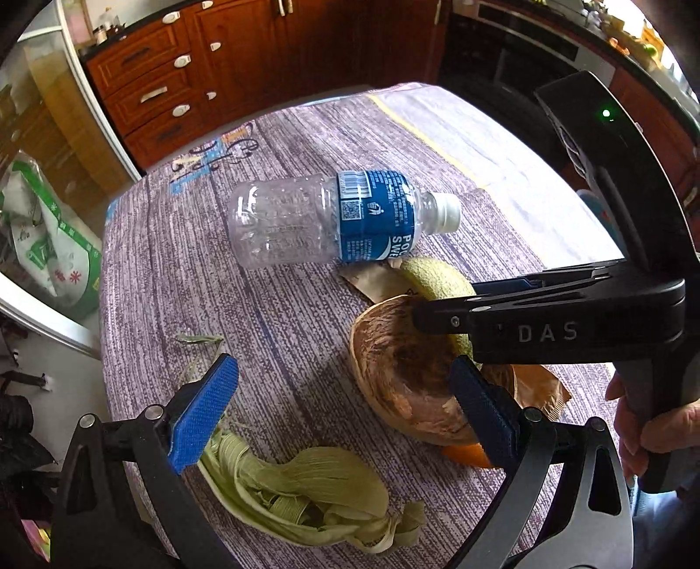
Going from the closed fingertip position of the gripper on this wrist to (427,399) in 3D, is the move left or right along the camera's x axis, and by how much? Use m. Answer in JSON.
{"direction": "right", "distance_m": 0.049}

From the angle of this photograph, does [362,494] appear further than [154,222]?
No

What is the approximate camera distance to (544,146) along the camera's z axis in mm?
583

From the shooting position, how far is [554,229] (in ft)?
0.726

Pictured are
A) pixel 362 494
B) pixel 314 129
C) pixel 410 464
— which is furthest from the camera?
pixel 314 129

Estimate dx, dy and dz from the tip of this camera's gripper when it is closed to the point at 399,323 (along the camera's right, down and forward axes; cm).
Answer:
(3.4, -1.2, 2.8)

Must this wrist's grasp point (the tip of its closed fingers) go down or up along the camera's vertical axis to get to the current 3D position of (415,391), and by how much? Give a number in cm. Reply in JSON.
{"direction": "down", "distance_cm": 2.7}

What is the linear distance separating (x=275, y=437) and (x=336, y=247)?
12.8 centimetres

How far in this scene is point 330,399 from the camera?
161mm

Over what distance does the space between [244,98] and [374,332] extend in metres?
1.274

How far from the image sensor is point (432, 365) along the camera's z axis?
150 millimetres

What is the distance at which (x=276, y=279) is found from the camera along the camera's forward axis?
7.87 inches

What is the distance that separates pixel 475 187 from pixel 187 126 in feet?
4.018

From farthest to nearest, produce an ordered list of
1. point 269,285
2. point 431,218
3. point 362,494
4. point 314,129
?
point 314,129 → point 269,285 → point 431,218 → point 362,494

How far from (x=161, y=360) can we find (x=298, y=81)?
4.379 ft

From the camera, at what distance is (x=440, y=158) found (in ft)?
0.867

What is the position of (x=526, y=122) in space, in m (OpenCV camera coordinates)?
(0.591, -0.518, 0.593)

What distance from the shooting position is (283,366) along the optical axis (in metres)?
0.170

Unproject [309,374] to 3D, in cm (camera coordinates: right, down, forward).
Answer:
(-2.1, 5.8, 16.8)

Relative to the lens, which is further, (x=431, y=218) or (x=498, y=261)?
(x=498, y=261)

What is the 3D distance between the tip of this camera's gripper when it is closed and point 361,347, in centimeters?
1.6

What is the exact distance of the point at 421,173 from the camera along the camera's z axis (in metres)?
0.244

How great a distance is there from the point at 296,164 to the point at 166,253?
0.516 feet

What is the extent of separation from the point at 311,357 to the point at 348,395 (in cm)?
3.5

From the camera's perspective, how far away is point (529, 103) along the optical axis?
0.539 meters

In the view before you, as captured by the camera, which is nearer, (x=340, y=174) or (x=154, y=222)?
(x=340, y=174)

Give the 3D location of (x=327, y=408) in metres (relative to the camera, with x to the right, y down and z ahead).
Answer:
(-0.010, 0.078, 0.158)
